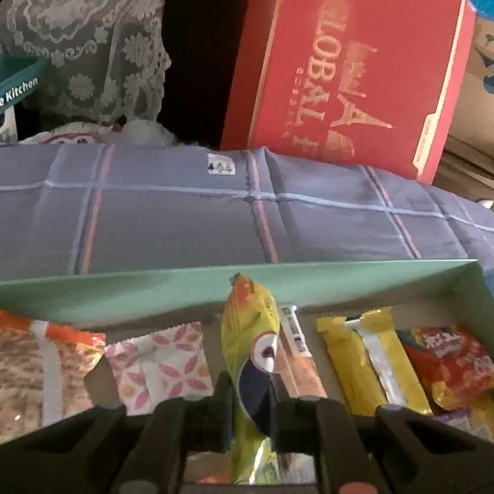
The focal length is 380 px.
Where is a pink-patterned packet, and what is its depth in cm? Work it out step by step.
Location: (157, 367)
Endpoints: (115, 382), (205, 358)
Size in the image = √((205 - 115)² + (382 - 358)²) = 93 px
True size ≈ 5.6 cm
Depth = focal length × true size / size in the image = 380 × 5.6 / 93 = 22.9 cm
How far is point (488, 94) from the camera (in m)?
0.508
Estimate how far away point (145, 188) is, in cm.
33.2
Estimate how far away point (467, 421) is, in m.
0.227
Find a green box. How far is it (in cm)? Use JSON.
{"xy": [157, 298], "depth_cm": 22.1}
